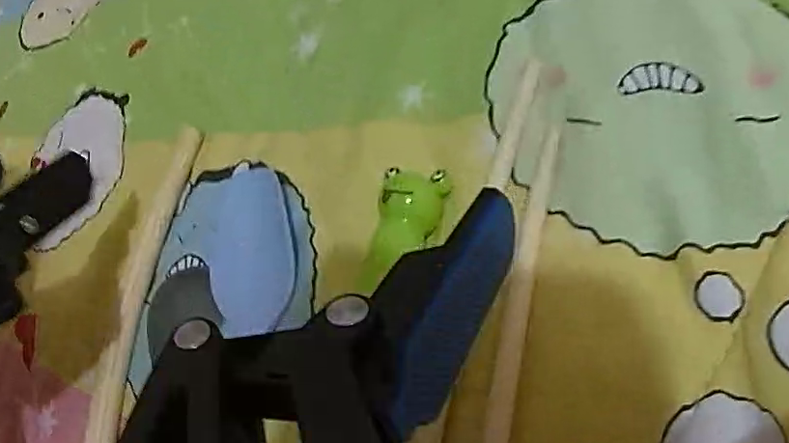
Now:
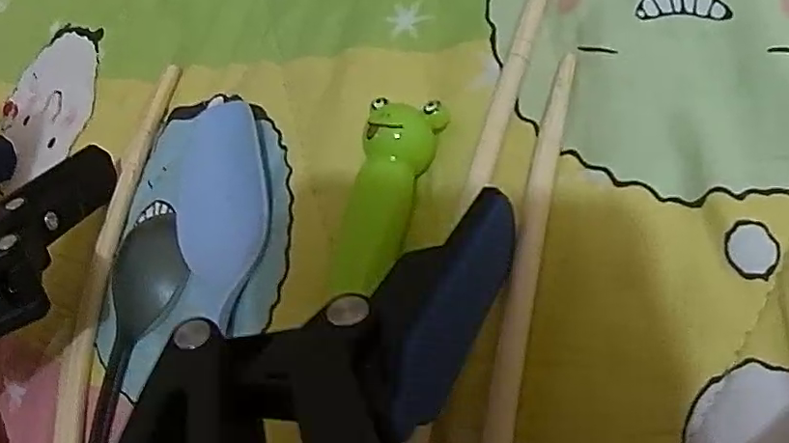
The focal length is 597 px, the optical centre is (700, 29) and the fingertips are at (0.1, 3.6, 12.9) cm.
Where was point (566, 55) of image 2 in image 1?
[554, 126]
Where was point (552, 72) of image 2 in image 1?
[542, 141]
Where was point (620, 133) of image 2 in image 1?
[603, 196]
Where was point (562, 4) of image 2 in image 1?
[551, 81]
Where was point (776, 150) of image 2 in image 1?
[742, 208]
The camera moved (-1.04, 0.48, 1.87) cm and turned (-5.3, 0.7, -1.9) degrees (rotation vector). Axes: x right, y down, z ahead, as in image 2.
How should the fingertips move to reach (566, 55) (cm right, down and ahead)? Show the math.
In image 1: (554, 126)
Lens distortion: too large to triangulate
Depth ≈ 15.4 cm
Right of the camera = (x - centre x) * depth / focal length = (566 - 700) * 15.4 / 597 = -3.5 cm
Down from the camera = (y - centre y) * depth / focal length = (55 - 29) * 15.4 / 597 = 0.7 cm
From the fingertips = (right, down, depth) - fingertips = (-3.5, 0.7, 15.4) - (0.1, 3.6, 12.9) = (-3.6, -2.9, 2.5) cm
If I closed now, would that point be between the fingertips? no
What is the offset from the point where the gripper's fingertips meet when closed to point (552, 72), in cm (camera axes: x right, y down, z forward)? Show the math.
In image 1: (542, 141)
Lens distortion: too large to triangulate
Depth ≈ 15.1 cm
Right of the camera = (x - centre x) * depth / focal length = (552 - 700) * 15.1 / 597 = -3.7 cm
Down from the camera = (y - centre y) * depth / focal length = (72 - 29) * 15.1 / 597 = 1.1 cm
From the fingertips = (right, down, depth) - fingertips = (-3.7, 1.1, 15.1) - (0.1, 3.6, 12.9) = (-3.8, -2.5, 2.2) cm
If I closed now, would that point be between the fingertips? no
